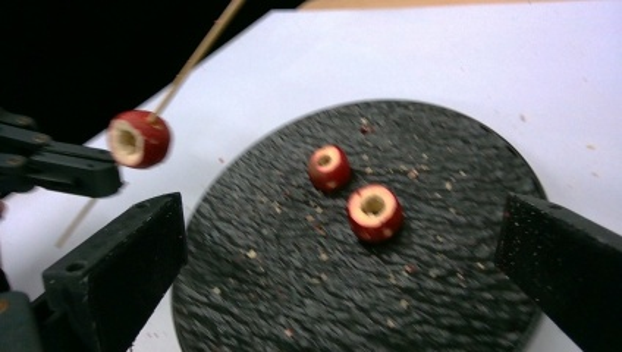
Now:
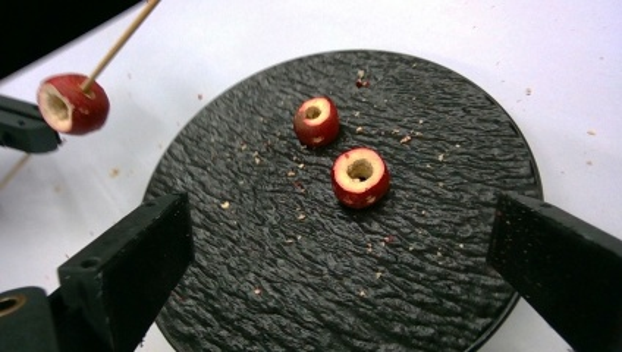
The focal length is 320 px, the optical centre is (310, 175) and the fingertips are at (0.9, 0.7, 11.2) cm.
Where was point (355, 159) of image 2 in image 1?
[367, 195]
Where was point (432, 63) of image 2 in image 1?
[427, 104]
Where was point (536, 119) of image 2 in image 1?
[534, 141]
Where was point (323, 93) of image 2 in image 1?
[332, 142]
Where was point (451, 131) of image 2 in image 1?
[454, 161]
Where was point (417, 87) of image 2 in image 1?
[417, 126]
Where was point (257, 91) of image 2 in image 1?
[272, 148]
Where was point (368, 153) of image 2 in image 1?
[379, 189]
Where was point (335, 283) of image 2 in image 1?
[363, 317]
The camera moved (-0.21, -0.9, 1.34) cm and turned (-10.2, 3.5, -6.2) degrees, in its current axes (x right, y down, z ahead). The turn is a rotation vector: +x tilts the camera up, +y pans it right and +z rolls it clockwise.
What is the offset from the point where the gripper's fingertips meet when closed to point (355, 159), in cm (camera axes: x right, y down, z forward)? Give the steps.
Same point in image 1: (367, 195)
Lens distortion: small
Corrected for the turn = (367, 195) rotated by (10.2, -3.5, 6.2) degrees = (348, 143)
Disparity in y = 143 - 159 = -16 px
Pixels from centre = 143 - 175 = -32 px
Depth = (focal length * move down - pixels from centre * move ahead) / disparity = (320 * (-0.9) - (-32) * 1.34) / (-16) = (-288 - (-42.88)) / (-16) = -245.12 / (-16) = 15.3 cm
Right of the camera = (x - centre x) * depth / focal length = (355 - 310) * 15.3 / 320 = 2.2 cm
Down from the camera = (y - centre y) * depth / focal length = (159 - 175) * 15.3 / 320 = -0.8 cm
From the fingertips = (right, down, depth) - fingertips = (2.2, -0.8, 15.3) - (0.9, 0.7, 11.2) = (1.3, -1.5, 4.1) cm
Is that point where the fingertips would close? no
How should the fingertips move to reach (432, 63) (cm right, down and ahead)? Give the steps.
Same point in image 1: (427, 104)
Lens distortion: small
Corrected for the turn = (427, 104) rotated by (10.2, -3.5, 6.2) degrees = (421, 56)
Disparity in x = 421 - 432 = -11 px
Pixels from centre = 421 - 310 = 111 px
Depth = (focal length * move right - pixels from centre * move ahead) / disparity = (320 * (-0.21) - 111 * 1.34) / (-11) = (-67.2 - 148.74) / (-11) = -215.94 / (-11) = 19.6 cm
Right of the camera = (x - centre x) * depth / focal length = (432 - 310) * 19.6 / 320 = 7.5 cm
Down from the camera = (y - centre y) * depth / focal length = (63 - 175) * 19.6 / 320 = -6.9 cm
From the fingertips = (right, down, depth) - fingertips = (7.5, -6.9, 19.6) - (0.9, 0.7, 11.2) = (6.6, -7.6, 8.4) cm
Is that point where the fingertips would close? no
